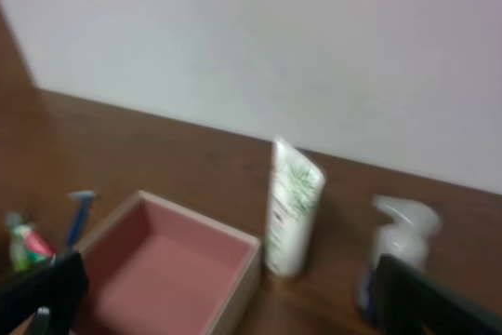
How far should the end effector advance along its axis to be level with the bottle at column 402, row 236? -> Approx. 17.1 centimeters.
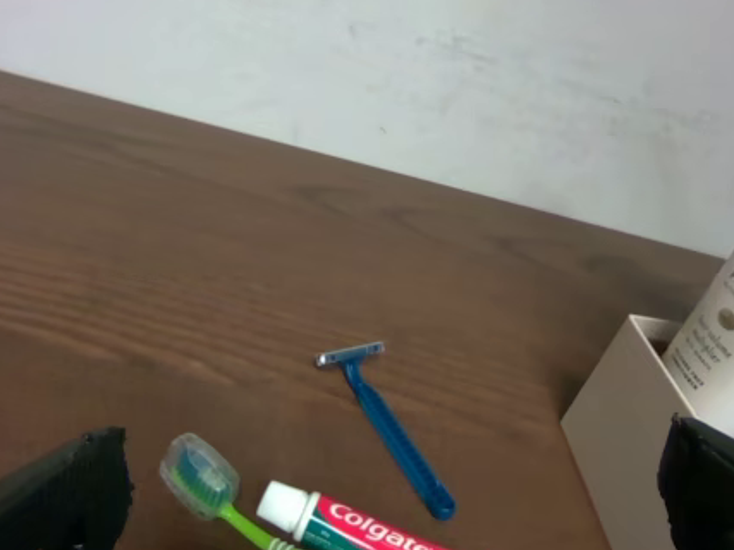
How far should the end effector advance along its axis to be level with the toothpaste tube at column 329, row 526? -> Approx. 9.5 centimeters.
